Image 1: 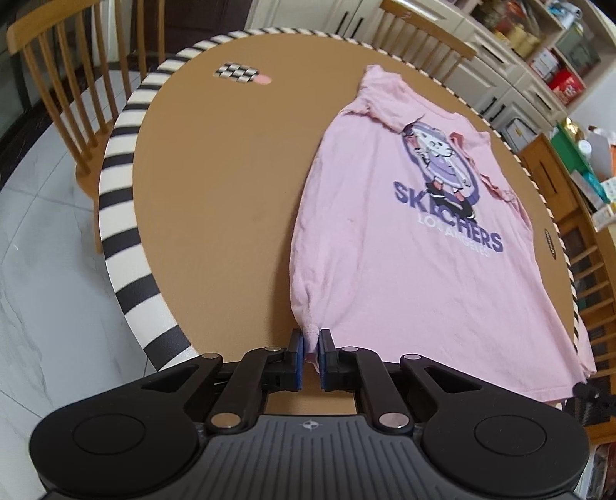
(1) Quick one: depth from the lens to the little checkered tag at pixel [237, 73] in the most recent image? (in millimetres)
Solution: 348 millimetres
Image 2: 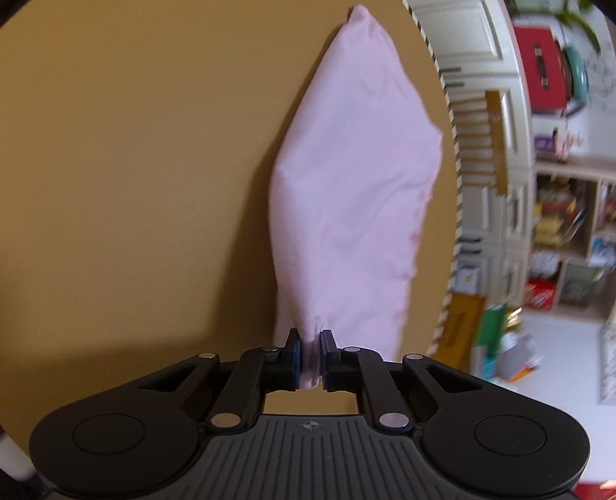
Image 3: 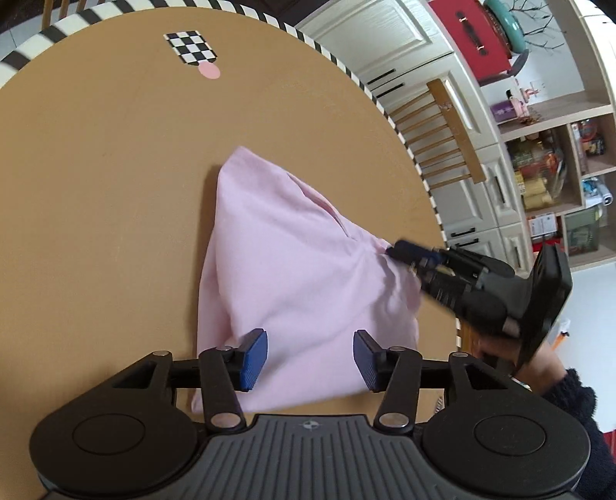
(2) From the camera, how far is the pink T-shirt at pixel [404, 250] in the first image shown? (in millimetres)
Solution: 295 millimetres
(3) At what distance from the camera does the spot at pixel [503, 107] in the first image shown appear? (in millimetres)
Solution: 1151 millimetres
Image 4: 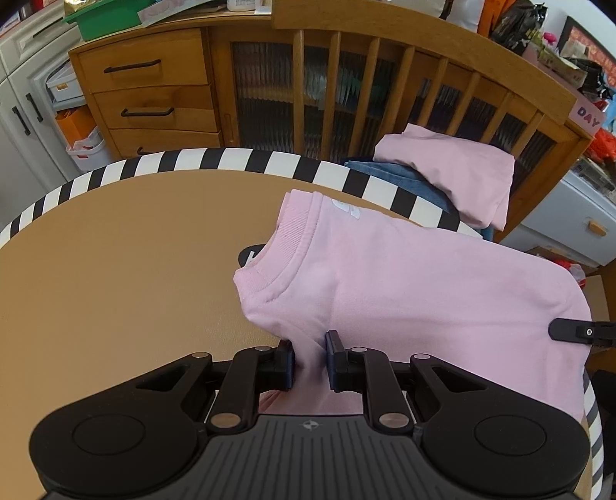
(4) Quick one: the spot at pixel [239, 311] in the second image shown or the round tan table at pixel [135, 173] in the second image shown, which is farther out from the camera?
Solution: the spot at pixel [239, 311] in the second image shown
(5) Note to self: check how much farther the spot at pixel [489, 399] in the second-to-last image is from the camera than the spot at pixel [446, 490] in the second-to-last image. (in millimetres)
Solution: 23 millimetres
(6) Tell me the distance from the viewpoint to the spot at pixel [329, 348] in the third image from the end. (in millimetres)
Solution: 113 millimetres
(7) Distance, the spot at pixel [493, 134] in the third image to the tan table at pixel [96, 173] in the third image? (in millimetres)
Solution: 1322 millimetres
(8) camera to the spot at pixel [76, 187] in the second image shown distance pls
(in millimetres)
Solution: 91 millimetres
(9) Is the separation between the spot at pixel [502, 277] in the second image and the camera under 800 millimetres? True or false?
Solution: false
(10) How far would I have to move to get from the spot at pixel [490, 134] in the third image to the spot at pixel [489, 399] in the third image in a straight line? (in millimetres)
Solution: 1295 millimetres
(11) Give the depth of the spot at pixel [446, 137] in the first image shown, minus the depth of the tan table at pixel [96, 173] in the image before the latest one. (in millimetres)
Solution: 357 millimetres
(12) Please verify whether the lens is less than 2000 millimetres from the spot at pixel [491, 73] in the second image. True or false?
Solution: true
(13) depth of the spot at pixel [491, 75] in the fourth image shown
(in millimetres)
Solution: 308 millimetres
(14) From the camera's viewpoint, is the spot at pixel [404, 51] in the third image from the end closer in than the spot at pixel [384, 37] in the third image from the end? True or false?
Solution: false
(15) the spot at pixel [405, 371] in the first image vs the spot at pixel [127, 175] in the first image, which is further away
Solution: the spot at pixel [127, 175] in the first image
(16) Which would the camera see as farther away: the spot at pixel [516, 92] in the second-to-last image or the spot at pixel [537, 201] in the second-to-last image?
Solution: the spot at pixel [537, 201] in the second-to-last image
